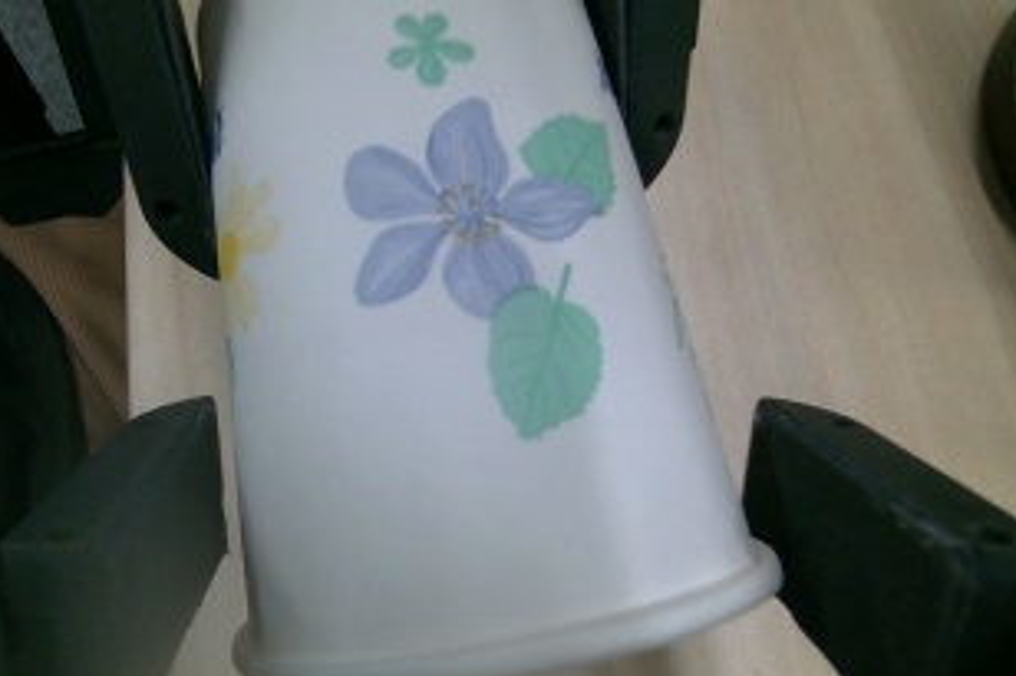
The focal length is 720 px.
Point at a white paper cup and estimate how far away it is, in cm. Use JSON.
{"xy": [493, 519], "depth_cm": 6.3}
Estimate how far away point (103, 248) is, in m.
0.288
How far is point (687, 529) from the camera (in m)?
0.063
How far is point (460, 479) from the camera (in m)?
0.064
